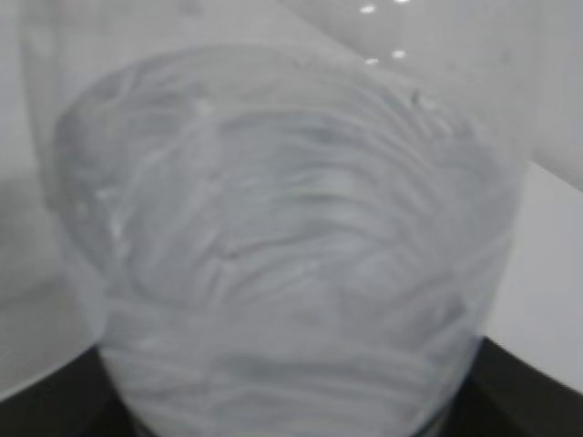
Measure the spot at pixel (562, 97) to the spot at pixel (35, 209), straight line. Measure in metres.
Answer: 0.432m
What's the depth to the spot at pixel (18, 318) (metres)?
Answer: 0.232m
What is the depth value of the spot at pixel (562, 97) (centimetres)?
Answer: 40.3cm
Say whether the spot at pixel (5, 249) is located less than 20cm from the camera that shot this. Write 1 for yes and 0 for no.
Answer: 0
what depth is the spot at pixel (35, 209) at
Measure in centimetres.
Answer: 28.8cm
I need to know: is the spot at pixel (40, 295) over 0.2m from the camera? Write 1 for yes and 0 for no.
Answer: 1
